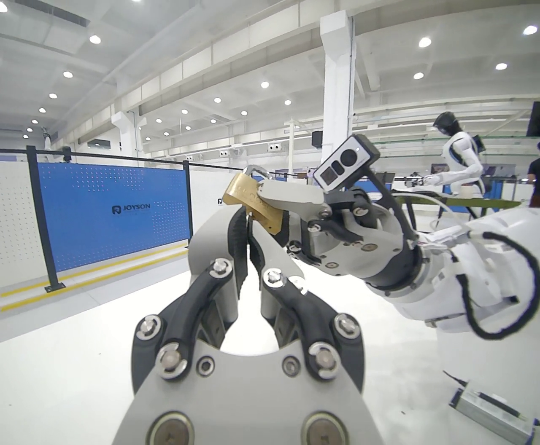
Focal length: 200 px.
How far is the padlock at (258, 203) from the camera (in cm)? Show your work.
True size ≈ 4.6 cm
Edges: (229, 184), (282, 219)
Size in the image = √((282 - 229)² + (219 - 184)²) = 64 px
Depth = focal length × true size / size in the image = 200 × 4.6 / 64 = 14.4 cm
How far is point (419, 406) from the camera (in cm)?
22.4
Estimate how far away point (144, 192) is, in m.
2.177
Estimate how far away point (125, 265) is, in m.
2.023
